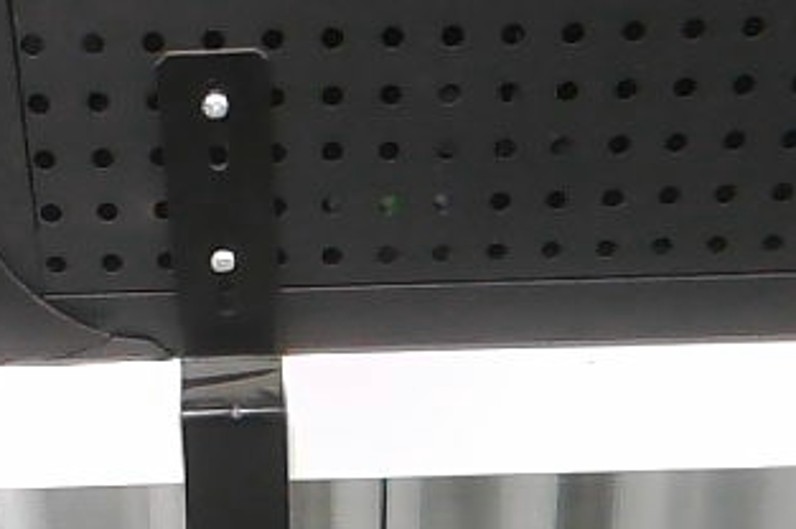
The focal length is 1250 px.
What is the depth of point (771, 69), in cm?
33.9
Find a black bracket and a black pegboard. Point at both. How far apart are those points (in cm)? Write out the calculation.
Black bracket: at (212, 92), depth ≈ 33.5 cm
Black pegboard: at (731, 16), depth ≈ 33.2 cm
Gap across the image ≈ 13.9 cm
Depth gap = 33.5 - 33.2 = 0.3 cm
Straight-line distance = sqrt(gap across the image^2 + depth gap^2) = sqrt(13.9^2 + 0.3^2) = 13.9 cm
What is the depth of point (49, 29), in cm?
33.0
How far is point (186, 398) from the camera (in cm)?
35.5
